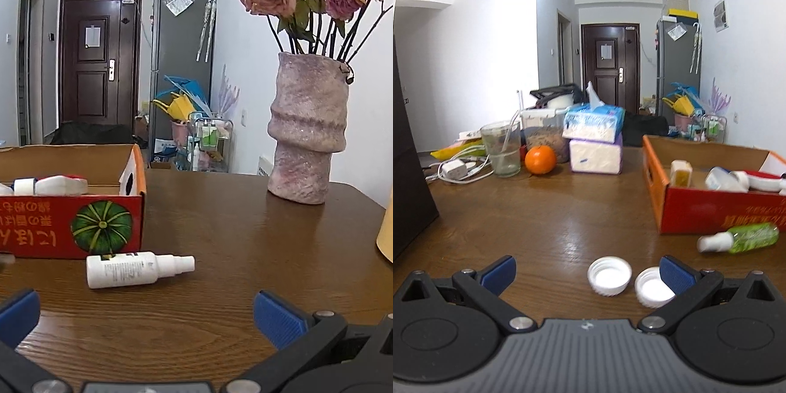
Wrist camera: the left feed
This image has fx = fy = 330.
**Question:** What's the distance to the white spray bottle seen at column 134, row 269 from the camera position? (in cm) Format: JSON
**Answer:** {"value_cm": 27.3}

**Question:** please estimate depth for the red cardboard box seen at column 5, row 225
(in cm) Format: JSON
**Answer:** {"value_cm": 28.1}

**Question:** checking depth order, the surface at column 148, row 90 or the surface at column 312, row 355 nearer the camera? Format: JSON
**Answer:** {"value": "surface at column 312, row 355"}

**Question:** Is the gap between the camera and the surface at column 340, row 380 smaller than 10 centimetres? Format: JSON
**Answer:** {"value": true}

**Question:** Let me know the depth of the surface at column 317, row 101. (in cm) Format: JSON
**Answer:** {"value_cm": 46.8}

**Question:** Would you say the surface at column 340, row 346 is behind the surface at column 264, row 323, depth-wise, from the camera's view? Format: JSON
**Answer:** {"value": false}

